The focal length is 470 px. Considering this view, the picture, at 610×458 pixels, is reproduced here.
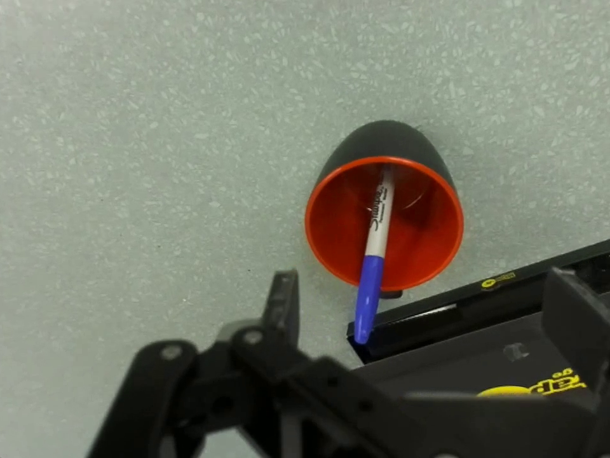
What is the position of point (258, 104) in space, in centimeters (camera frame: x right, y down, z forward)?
(-3.2, -8.7, 32.7)

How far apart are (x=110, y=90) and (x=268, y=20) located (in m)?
0.128

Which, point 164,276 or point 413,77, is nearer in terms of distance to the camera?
point 413,77

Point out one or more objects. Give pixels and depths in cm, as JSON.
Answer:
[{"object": "pen", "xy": [373, 255], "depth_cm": 27.8}]

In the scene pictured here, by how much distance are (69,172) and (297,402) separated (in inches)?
14.08

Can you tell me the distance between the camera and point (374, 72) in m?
0.301

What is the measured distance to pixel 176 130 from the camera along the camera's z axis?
0.349 metres

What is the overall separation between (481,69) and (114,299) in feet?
1.238

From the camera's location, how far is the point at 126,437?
0.280 ft

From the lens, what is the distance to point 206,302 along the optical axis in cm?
43.9

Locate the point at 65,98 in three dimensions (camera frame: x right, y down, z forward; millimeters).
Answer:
(-175, -95, 351)

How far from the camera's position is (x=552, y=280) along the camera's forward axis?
0.151 meters

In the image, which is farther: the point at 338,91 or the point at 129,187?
the point at 129,187

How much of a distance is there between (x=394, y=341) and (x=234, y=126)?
0.215 metres

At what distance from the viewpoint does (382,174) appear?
0.296 metres

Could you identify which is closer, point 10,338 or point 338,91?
point 338,91

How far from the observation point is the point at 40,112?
1.184 feet

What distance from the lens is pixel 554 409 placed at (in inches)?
3.56
